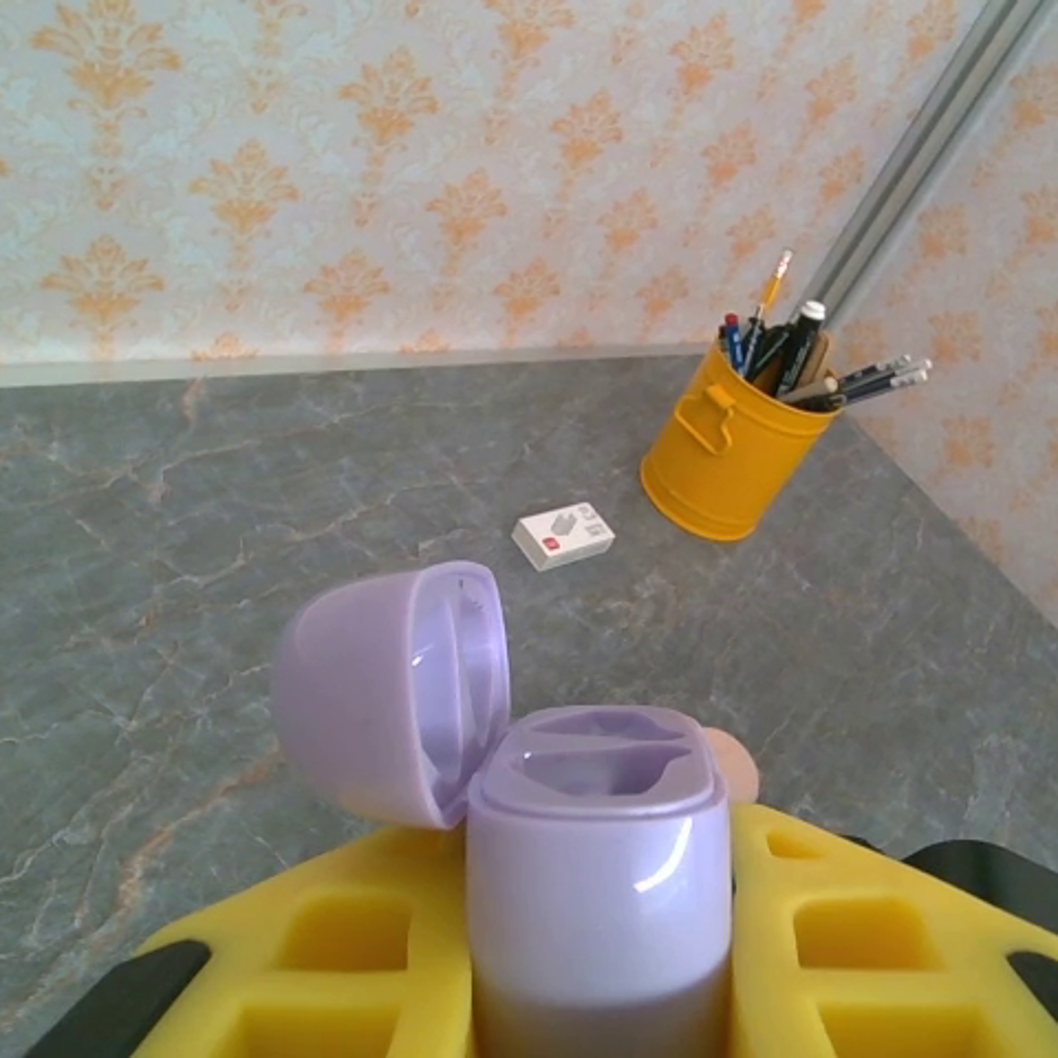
**Question:** the small white box at x=556, y=538, width
Round it.
**Answer:** I'd estimate 3 centimetres.

**Question:** For this photo, is the lilac charging case at x=591, y=805 or the small white box at x=556, y=538 closer to the camera?
**Answer:** The lilac charging case, it seems.

**Question:** dist the yellow pencil pot at x=728, y=450 to the small white box at x=556, y=538? Round it.
**Answer:** I'd say 12 centimetres.

